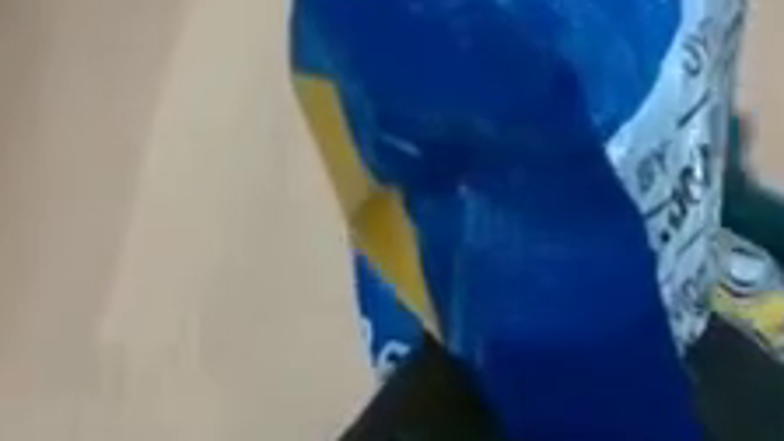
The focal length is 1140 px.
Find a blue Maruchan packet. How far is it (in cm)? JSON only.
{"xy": [519, 15], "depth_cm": 7.9}
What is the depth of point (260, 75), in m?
0.413
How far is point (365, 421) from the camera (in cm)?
7.6
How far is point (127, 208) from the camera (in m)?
0.385
